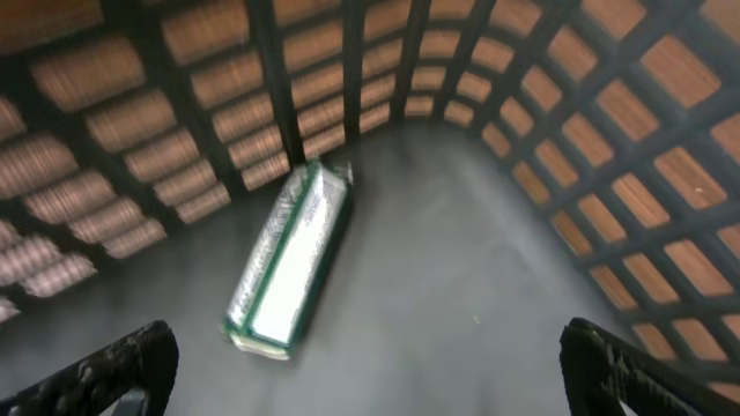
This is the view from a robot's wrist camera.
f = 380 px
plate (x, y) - Not found.
